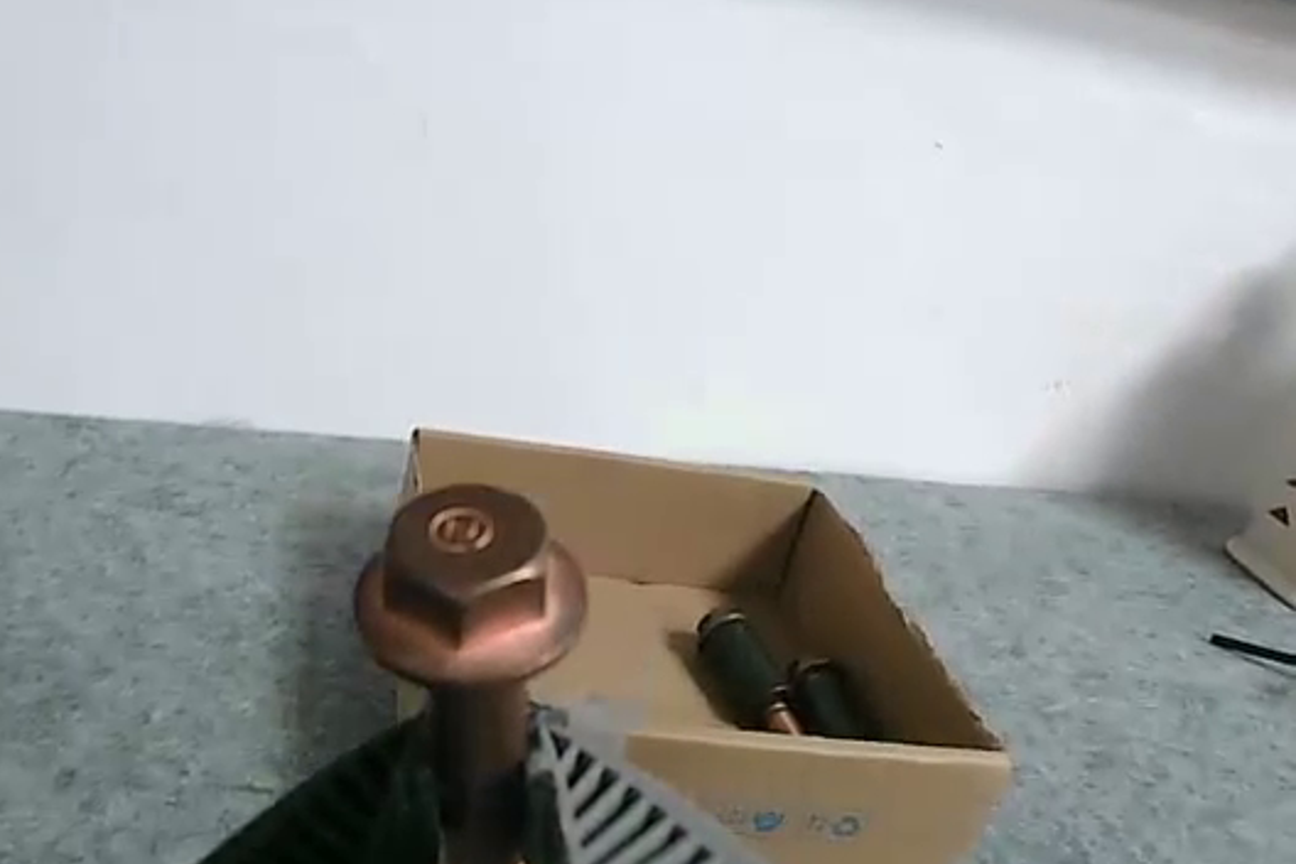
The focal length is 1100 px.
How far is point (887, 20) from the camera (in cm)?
42.8
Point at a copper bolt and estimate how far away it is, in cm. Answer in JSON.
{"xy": [470, 602], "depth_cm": 10.0}
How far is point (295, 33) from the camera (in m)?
0.384
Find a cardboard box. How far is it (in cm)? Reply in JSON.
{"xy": [671, 541], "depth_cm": 40.8}
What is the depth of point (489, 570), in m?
0.101
